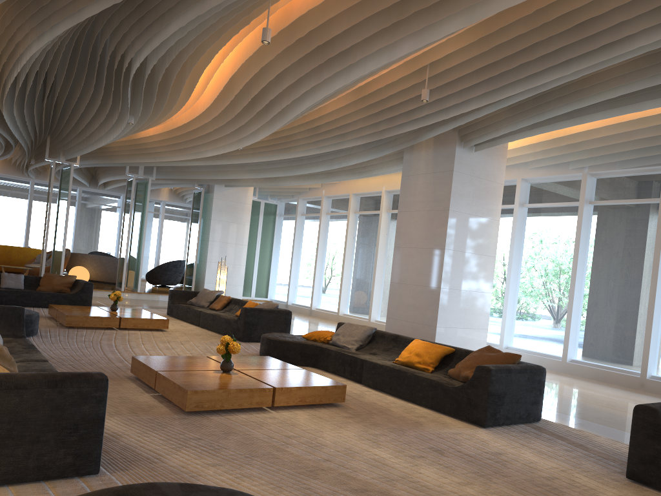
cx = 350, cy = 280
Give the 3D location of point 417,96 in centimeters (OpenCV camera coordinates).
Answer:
(92, -250, 777)

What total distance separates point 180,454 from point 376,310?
427 inches

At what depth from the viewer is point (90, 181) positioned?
21.0m

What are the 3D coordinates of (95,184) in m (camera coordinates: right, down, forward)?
(-9.59, -3.63, 21.51)

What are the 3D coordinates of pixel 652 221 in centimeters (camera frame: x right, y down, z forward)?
(483, -96, 916)

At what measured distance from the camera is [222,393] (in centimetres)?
481

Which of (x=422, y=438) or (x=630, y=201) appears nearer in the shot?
(x=422, y=438)

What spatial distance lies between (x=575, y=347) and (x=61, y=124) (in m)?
11.9

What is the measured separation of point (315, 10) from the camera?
19.7ft

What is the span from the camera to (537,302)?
1075 cm

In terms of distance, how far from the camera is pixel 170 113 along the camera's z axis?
1097 centimetres

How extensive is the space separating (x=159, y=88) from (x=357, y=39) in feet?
19.1

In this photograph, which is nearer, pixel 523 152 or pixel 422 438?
pixel 422 438

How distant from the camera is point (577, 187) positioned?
10275mm

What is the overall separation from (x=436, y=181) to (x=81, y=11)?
561cm

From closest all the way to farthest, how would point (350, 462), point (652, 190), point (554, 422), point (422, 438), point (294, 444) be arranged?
point (350, 462)
point (294, 444)
point (422, 438)
point (554, 422)
point (652, 190)

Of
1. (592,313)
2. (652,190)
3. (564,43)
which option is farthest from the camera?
(592,313)

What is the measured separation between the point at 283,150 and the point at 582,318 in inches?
255

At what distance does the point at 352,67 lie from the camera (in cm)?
654

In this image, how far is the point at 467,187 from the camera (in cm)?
930

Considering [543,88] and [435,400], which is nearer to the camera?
[435,400]

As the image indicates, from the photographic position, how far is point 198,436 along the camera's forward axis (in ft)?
13.6

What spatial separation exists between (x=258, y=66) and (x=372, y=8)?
2575mm
